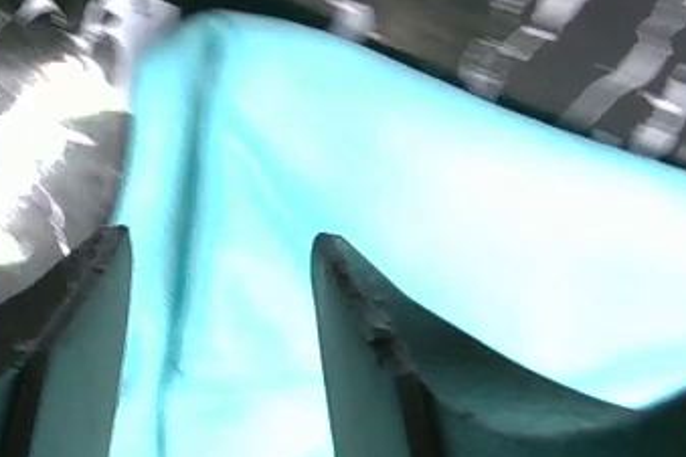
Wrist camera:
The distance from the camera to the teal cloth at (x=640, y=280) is 292 millimeters.
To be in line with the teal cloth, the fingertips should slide 154 millimeters to the right.
